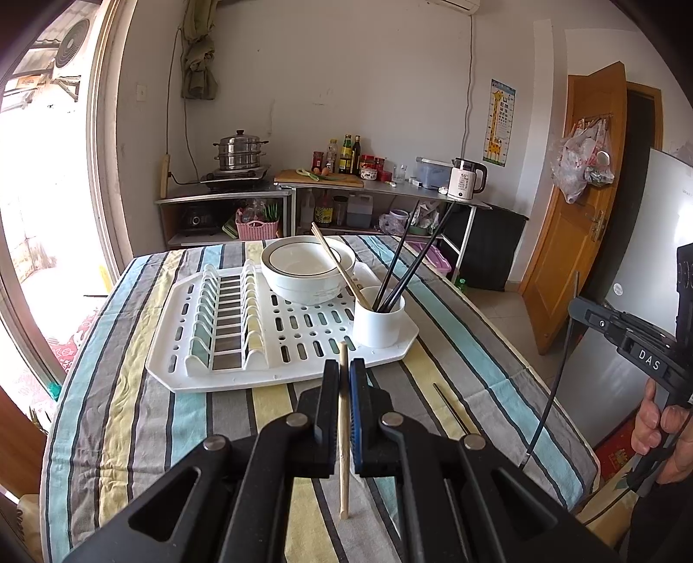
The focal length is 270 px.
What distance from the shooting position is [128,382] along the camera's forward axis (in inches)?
10.44

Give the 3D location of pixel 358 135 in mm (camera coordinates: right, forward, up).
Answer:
(104, 1458, 1025)

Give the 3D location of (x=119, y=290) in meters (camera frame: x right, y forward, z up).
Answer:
(-0.482, 0.428, 0.015)

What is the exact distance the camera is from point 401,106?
4.463ft

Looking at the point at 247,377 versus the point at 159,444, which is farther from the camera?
the point at 247,377

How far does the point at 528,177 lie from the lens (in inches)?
61.57

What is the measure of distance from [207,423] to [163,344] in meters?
0.150

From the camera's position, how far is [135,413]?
23.2 centimetres

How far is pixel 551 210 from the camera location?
1530 millimetres

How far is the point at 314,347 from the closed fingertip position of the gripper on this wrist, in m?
0.241

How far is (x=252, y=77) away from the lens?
115.6 cm

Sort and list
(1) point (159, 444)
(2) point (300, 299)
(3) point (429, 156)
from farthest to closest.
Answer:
1. (3) point (429, 156)
2. (2) point (300, 299)
3. (1) point (159, 444)

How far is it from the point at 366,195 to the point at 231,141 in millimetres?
875

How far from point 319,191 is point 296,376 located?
1.427m

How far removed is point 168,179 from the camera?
1116 mm

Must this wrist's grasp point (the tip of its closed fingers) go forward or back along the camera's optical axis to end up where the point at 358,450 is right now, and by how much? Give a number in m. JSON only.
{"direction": "back", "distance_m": 0.060}

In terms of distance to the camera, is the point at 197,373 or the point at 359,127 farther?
the point at 359,127

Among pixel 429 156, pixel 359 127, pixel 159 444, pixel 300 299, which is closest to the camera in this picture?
pixel 159 444

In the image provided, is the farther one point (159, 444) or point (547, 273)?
point (547, 273)

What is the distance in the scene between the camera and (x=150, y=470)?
0.181 metres

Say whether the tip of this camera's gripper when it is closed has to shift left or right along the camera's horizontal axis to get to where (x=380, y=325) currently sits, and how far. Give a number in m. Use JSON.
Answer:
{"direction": "right", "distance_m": 0.049}

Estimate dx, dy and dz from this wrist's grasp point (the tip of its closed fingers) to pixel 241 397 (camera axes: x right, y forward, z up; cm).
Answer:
(-12.0, 15.7, -8.5)

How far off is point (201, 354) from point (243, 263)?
27.7cm

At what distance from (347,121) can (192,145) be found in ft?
3.308

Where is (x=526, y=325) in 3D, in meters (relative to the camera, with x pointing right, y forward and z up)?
(1.349, 1.614, -0.207)

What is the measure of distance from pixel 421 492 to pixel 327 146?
5.736 feet

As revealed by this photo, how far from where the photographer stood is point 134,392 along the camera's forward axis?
256mm
